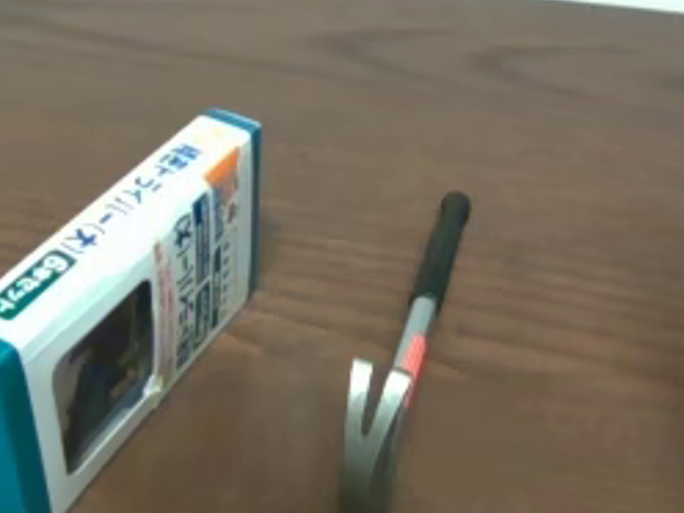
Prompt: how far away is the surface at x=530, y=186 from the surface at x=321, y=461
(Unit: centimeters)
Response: 19.4 cm

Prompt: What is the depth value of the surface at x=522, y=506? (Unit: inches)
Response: 11.2 in

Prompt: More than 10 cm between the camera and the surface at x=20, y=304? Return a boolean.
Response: true

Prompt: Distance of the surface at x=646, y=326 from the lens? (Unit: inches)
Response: 14.0 in

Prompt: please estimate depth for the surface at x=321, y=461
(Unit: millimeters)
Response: 293 mm

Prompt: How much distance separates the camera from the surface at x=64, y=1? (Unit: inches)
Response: 21.6 in

